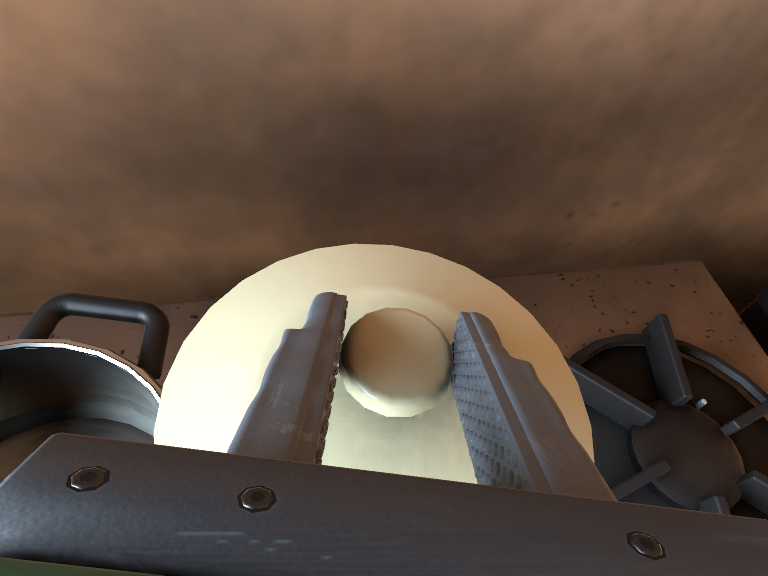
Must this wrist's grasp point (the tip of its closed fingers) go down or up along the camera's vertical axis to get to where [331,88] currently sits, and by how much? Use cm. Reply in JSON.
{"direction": "up", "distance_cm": 16.2}

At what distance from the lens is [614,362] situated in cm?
43.4

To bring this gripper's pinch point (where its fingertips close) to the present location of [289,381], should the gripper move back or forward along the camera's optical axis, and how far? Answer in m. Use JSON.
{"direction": "back", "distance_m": 0.070}

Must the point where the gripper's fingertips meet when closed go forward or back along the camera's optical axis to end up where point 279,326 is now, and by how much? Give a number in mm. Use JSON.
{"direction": "forward", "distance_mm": 24}

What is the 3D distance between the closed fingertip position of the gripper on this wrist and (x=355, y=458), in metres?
0.04

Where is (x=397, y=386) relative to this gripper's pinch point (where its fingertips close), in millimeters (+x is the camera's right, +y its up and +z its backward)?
(-1, -15, 20)

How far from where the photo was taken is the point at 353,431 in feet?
0.60

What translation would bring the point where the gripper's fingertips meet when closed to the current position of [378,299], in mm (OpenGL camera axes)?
(-8, 11, -37)

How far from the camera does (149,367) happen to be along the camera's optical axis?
0.28 m

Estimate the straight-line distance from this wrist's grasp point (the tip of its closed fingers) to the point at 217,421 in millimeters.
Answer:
73

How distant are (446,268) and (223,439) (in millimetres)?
127

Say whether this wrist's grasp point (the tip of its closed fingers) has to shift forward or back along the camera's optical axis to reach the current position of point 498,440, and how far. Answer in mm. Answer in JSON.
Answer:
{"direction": "back", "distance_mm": 67}

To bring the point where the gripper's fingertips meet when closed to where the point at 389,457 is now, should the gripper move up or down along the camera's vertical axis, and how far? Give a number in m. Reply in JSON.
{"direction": "down", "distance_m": 0.042}

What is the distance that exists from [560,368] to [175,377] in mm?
160

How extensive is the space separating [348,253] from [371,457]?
104 mm

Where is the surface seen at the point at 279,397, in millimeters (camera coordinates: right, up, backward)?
(-22, -23, -109)

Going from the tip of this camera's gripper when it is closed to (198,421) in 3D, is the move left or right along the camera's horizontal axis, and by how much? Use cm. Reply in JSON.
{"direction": "left", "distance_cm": 7.3}

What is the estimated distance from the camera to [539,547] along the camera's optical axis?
6.4cm

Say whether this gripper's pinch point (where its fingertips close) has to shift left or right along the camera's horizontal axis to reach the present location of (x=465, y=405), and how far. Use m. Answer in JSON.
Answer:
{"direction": "right", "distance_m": 0.019}

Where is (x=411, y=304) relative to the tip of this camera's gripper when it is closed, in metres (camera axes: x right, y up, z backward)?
(0.007, 0.009, -0.037)
